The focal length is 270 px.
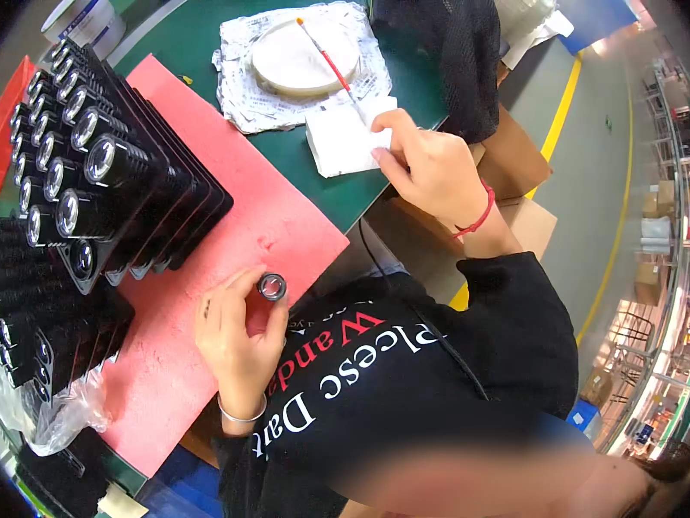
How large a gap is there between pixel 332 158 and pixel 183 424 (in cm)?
36.9

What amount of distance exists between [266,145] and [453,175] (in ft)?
0.61

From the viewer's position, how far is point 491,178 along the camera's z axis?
80.1 centimetres

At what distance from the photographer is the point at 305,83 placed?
0.761 ft

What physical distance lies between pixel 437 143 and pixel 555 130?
1815 millimetres

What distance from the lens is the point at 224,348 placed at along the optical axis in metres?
0.18

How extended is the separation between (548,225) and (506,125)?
389mm

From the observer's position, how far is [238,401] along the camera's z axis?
0.734 ft

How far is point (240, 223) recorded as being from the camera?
24.2cm

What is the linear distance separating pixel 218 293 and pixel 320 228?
112 millimetres

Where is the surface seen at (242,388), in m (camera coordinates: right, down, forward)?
(-0.095, 0.121, 0.212)

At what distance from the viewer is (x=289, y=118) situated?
246mm

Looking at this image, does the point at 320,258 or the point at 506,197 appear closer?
the point at 320,258

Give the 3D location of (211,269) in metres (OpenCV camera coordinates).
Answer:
(-0.132, 0.011, 0.240)

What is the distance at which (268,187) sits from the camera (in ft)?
0.79

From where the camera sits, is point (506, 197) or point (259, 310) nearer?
point (259, 310)

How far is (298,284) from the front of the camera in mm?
255

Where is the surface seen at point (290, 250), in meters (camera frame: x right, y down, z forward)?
(-0.052, -0.008, 0.251)

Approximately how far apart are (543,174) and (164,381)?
1.14 m

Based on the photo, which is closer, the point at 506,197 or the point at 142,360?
the point at 142,360

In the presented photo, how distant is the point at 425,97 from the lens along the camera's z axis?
10.27 inches
